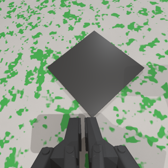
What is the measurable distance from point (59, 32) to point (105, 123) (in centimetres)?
13.7

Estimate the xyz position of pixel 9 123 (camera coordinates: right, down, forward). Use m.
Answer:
(-0.080, 0.043, 0.120)

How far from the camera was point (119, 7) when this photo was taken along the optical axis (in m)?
0.173

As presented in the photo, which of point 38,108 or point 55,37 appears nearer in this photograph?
point 38,108

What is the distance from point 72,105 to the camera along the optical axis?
12.3cm

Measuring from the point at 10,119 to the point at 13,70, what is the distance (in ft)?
0.202

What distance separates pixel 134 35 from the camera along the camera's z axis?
152 millimetres

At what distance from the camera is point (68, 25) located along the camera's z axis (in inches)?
6.56

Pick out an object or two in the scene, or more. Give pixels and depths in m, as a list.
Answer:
- tile (94, 72): 0.132 m

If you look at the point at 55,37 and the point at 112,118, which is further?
the point at 55,37

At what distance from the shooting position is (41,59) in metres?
0.148

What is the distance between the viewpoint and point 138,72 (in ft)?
0.422

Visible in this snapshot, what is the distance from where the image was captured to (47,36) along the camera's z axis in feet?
0.532

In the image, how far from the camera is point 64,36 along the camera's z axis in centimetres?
16.0

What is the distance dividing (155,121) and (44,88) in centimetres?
12.1

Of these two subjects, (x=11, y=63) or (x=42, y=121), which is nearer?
(x=42, y=121)

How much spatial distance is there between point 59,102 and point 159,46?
138mm

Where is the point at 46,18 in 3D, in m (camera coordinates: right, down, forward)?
(-0.058, -0.102, 0.176)
